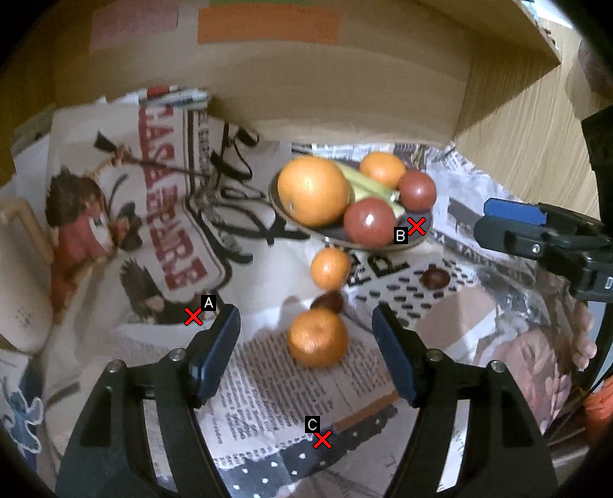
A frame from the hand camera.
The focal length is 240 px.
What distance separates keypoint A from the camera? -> 15.6 cm
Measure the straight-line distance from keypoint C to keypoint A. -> 12.3 cm
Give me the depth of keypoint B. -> 24.1 cm
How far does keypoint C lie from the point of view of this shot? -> 9.8 cm
